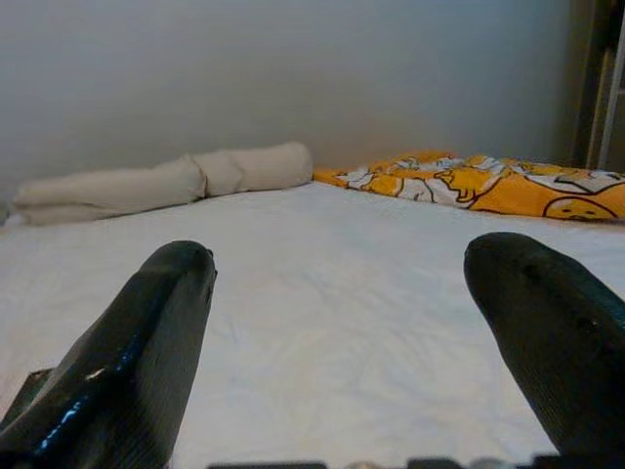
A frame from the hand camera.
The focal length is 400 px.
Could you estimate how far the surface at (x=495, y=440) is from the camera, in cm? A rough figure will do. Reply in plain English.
32 centimetres, roughly.
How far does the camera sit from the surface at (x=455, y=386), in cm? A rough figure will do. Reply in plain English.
It's roughly 37 centimetres from the lens.
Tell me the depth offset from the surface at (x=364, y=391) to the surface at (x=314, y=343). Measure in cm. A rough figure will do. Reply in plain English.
8 centimetres behind.
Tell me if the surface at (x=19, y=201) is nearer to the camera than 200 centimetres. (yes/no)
yes
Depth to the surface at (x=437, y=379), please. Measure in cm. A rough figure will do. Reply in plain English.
Close to 38 centimetres.
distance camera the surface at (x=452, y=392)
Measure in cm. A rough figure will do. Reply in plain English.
Roughly 37 centimetres from the viewpoint.
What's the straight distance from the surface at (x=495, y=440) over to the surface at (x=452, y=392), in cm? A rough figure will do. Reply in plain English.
Close to 6 centimetres.
